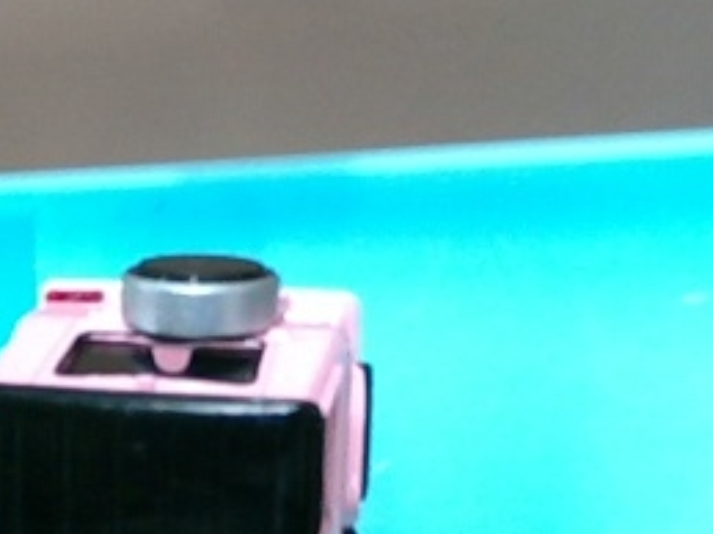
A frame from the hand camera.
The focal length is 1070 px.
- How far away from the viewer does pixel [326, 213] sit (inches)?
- 16.2 inches.
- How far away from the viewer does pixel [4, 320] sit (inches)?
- 16.8 inches.
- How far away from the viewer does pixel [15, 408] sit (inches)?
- 5.3 inches.
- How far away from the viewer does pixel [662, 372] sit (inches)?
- 15.4 inches.
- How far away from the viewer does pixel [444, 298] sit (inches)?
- 16.0 inches.
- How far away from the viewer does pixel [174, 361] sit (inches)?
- 5.7 inches.
